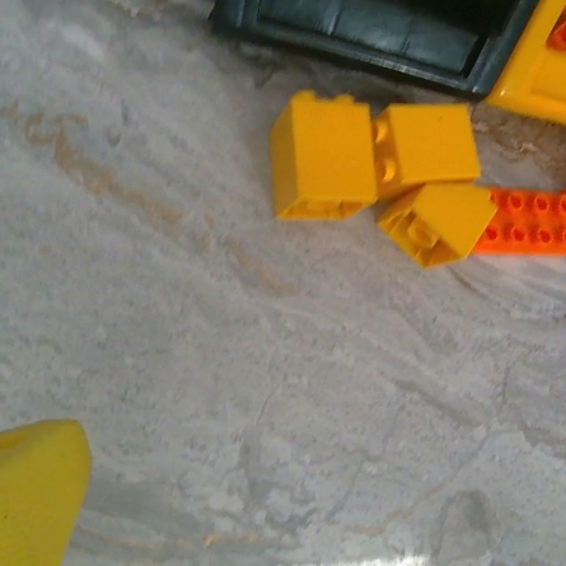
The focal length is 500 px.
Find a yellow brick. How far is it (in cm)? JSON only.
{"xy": [324, 181], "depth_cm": 18.2}
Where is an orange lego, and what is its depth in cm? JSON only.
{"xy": [531, 223], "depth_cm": 24.3}
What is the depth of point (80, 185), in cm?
18.1
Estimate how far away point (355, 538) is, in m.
0.197
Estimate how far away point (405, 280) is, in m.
0.224
